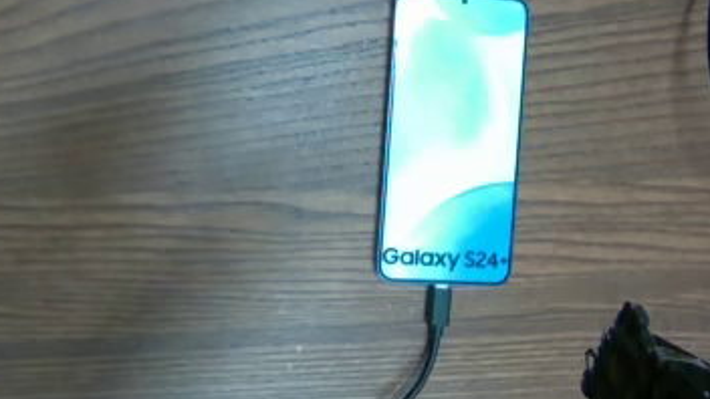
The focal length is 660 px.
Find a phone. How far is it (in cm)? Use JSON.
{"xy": [458, 63], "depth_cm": 35.3}
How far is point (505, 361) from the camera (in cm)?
36.7
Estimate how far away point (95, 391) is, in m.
0.334
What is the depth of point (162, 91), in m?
0.338
